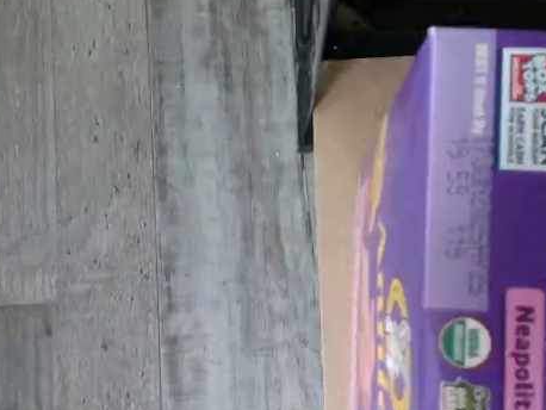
Is the spot at pixel (469, 393) nearer the camera than the spot at pixel (297, 329), or is it the reverse? Answer: That's the spot at pixel (469, 393).
how much further is the spot at pixel (355, 134) than the spot at pixel (540, 358) from the cam Answer: That's about 21.3 cm.
Camera distance of the spot at pixel (305, 89)? Answer: Its depth is about 36.5 cm.
camera to the spot at pixel (126, 304) longer than camera to the spot at pixel (361, 306)? Answer: Yes.
How far would I have to move to get from the spot at pixel (540, 358) to the spot at pixel (361, 306) in a straight line? Answer: Estimated: 10.8 cm.
